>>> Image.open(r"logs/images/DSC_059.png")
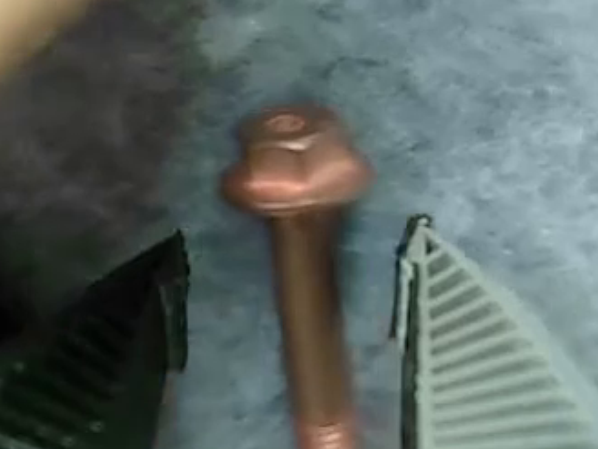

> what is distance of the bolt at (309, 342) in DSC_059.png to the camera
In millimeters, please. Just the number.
127
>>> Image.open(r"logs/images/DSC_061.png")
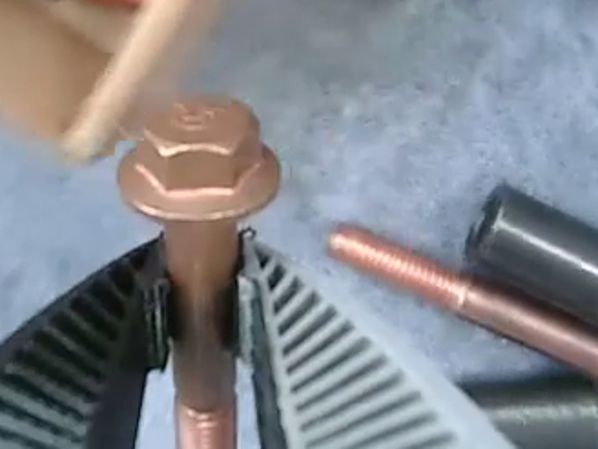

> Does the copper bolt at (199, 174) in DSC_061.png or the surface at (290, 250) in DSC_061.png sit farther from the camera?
surface at (290, 250) in DSC_061.png
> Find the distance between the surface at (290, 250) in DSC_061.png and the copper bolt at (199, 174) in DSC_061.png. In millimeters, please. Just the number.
85
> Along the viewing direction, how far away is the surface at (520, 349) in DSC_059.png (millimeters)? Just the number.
102
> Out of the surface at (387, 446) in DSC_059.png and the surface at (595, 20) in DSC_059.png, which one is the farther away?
surface at (387, 446) in DSC_059.png
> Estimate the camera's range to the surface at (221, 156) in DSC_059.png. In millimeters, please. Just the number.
125
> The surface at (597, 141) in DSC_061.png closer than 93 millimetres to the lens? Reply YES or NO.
NO.
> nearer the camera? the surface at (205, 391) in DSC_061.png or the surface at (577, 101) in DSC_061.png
surface at (205, 391) in DSC_061.png
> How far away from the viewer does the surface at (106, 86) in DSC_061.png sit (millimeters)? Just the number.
126
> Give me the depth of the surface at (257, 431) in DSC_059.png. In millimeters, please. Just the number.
141
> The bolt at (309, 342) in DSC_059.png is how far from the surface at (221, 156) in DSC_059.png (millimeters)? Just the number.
31
